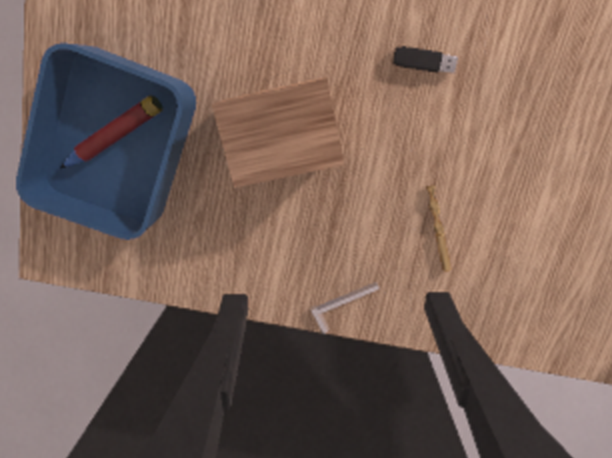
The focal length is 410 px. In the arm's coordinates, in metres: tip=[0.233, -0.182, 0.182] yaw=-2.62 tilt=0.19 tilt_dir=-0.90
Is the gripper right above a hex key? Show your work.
Hex key: pixel (339, 303)
Where the gripper would land: (327, 176)
Offset right in the picture ≈ 0.011 m
Offset up in the picture ≈ -0.110 m
Picture right, in the arm's axes = (cos(yaw), sin(yaw)) = (cos(-2.62), sin(-2.62)) = (-0.867, -0.498)
Picture up, in the arm's axes = (-sin(yaw), cos(yaw)) = (0.498, -0.867)
Move = offset right · picture right + offset up · picture up = 0.011 · (-0.867, -0.498) + (-0.110) · (0.498, -0.867) = (-0.064, 0.090) m
Target = tip + move = (0.233, -0.182) + (-0.064, 0.090) = (0.169, -0.092) m
Length of the move = √((-0.064)² + 0.090²) = 0.110 m
Lined up (within 0.02 m)? 0.110 ≥ 0.02, so no
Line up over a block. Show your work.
Block: pixel (279, 133)
Where the gripper would land: (327, 176)
Offset right in the picture ≈ -0.033 m
Offset up in the picture ≈ 0.042 m
Picture right, in the arm's axes = (cos(yaw), sin(yaw)) = (cos(-2.62), sin(-2.62)) = (-0.867, -0.498)
Picture up, in the arm's axes = (-sin(yaw), cos(yaw)) = (0.498, -0.867)
Move = offset right · picture right + offset up · picture up = -0.033 · (-0.867, -0.498) + 0.042 · (0.498, -0.867) = (0.050, -0.020) m
Target = tip + move = (0.233, -0.182) + (0.050, -0.020) = (0.283, -0.202) m
Length of the move = √(0.050² + (-0.020)²) = 0.054 m
Lined up before moving (within 0.02 m)? 0.054 ≥ 0.02, so no
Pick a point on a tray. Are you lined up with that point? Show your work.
Tray: pixel (123, 167)
Where the gripper would land: (327, 176)
Offset right in the picture ≈ -0.163 m
Offset up in the picture ≈ 0.007 m
Picture right, in the arm's axes = (cos(yaw), sin(yaw)) = (cos(-2.62), sin(-2.62)) = (-0.867, -0.498)
Picture up, in the arm's axes = (-sin(yaw), cos(yaw)) = (0.498, -0.867)
Move = offset right · picture right + offset up · picture up = -0.163 · (-0.867, -0.498) + 0.007 · (0.498, -0.867) = (0.145, 0.075) m
Target = tip + move = (0.233, -0.182) + (0.145, 0.075) = (0.378, -0.107) m
Length of the move = √(0.145² + 0.075²) = 0.163 m
Lined up (within 0.02 m)? 0.163 ≥ 0.02, so no
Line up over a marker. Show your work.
Marker: pixel (115, 131)
Where the gripper would land: (327, 176)
Offset right in the picture ≈ -0.159 m
Offset up in the picture ≈ 0.038 m
Picture right, in the arm's axes = (cos(yaw), sin(yaw)) = (cos(-2.62), sin(-2.62)) = (-0.867, -0.498)
Picture up, in the arm's axes = (-sin(yaw), cos(yaw)) = (0.498, -0.867)
Move = offset right · picture right + offset up · picture up = -0.159 · (-0.867, -0.498) + 0.038 · (0.498, -0.867) = (0.157, 0.046) m
Target = tip + move = (0.233, -0.182) + (0.157, 0.046) = (0.390, -0.136) m
Length of the move = √(0.157² + 0.046²) = 0.164 m
Lined up before moving (within 0.02 m)? 0.164 ≥ 0.02, so no
